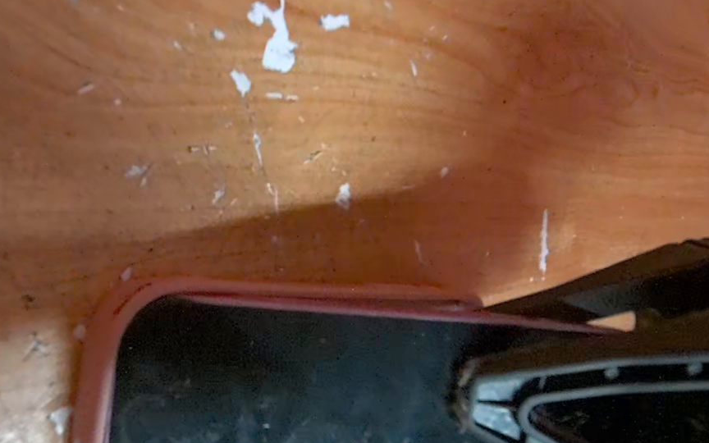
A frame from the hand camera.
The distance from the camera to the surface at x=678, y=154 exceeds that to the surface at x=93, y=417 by 30 centimetres.
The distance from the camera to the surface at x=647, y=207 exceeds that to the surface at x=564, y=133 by 11 centimetres.
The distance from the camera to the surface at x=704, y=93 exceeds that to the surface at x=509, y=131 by 20 centimetres.
